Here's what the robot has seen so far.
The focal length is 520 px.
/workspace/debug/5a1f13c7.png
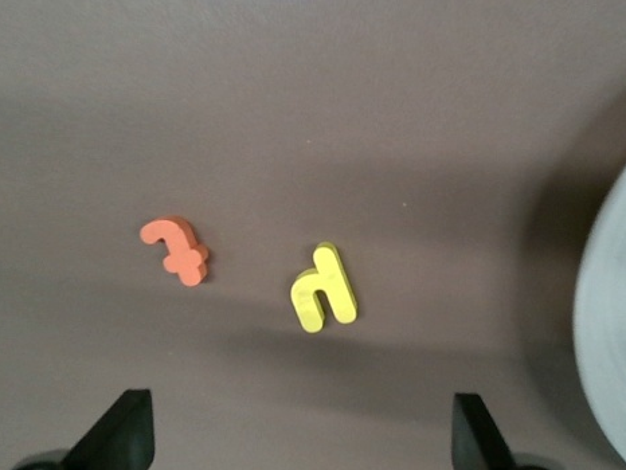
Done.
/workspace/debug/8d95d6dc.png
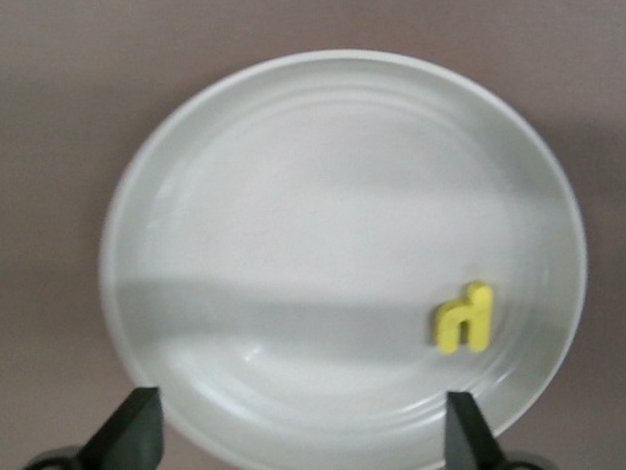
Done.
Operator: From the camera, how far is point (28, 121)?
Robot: 22.1 cm
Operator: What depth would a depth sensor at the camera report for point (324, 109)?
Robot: 20.6 cm
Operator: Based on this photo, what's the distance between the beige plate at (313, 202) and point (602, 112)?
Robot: 12.6 cm
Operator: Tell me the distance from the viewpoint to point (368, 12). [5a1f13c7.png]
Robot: 18.1 cm
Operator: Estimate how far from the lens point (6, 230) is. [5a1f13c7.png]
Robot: 22.9 cm
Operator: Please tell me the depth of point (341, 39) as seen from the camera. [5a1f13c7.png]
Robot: 18.6 cm
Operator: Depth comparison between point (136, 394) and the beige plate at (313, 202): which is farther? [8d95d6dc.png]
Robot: The beige plate at (313, 202)
